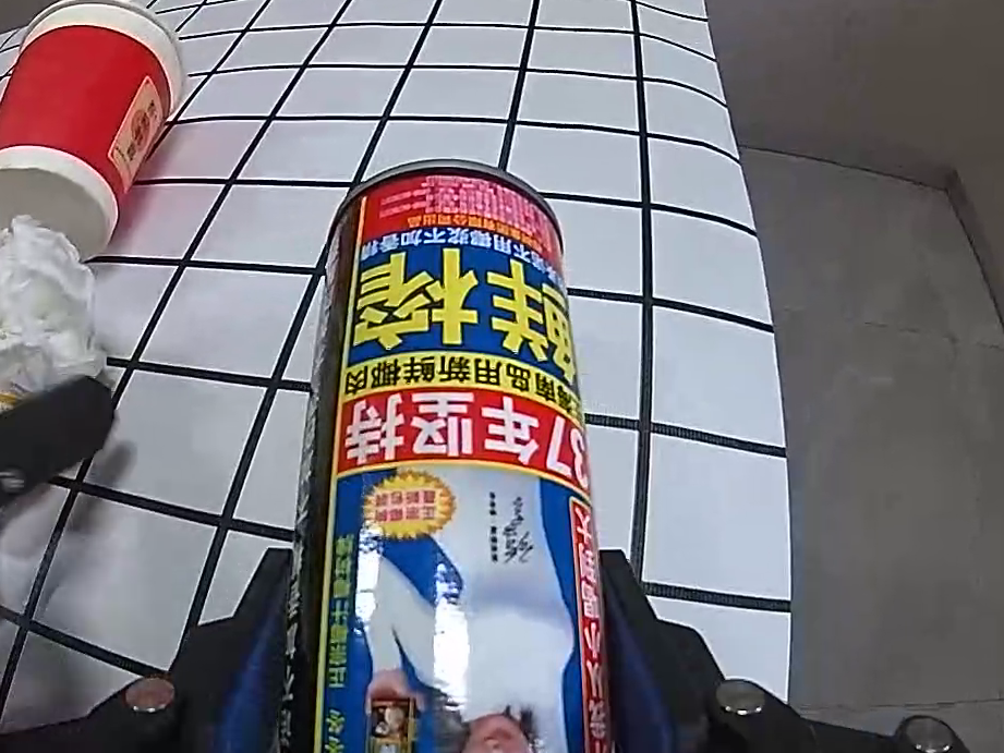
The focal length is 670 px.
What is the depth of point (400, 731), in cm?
7.4
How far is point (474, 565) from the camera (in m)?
0.087
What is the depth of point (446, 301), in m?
0.110
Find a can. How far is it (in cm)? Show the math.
Location: (450, 514)
Endpoints: (297, 551), (595, 551)
Apparent size = 595 - 297 = 298 px
True size ≈ 4.4 cm
Depth = focal length * true size / apparent size = 670 * 4.4 / 298 = 9.9 cm
